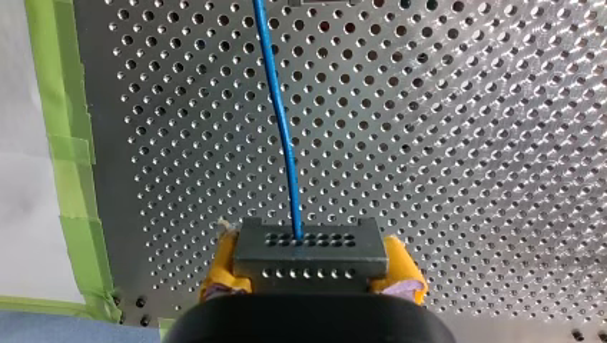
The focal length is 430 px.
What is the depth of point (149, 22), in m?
0.35
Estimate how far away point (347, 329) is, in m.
0.08
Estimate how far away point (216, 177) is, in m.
0.41
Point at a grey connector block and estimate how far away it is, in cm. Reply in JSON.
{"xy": [308, 247], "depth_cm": 12.9}
